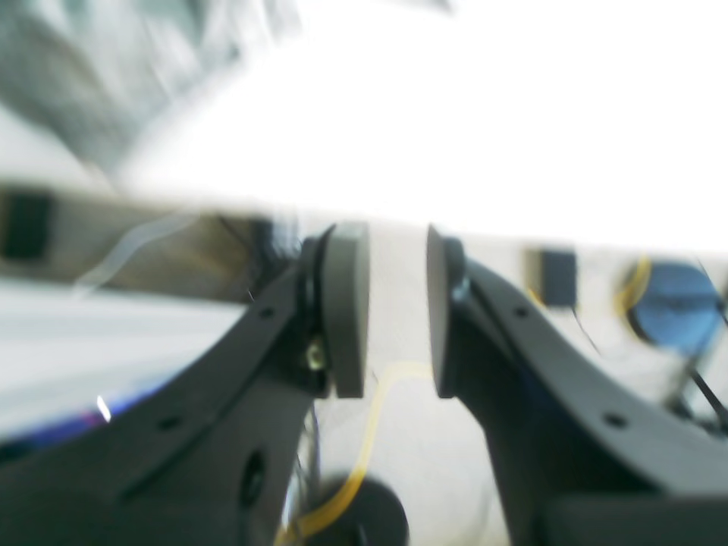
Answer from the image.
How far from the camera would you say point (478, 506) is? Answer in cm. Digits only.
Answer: 86.6
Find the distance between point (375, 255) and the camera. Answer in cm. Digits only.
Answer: 93.3
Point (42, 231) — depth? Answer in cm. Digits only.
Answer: 80.0
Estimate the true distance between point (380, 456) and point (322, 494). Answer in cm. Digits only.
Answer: 13.9
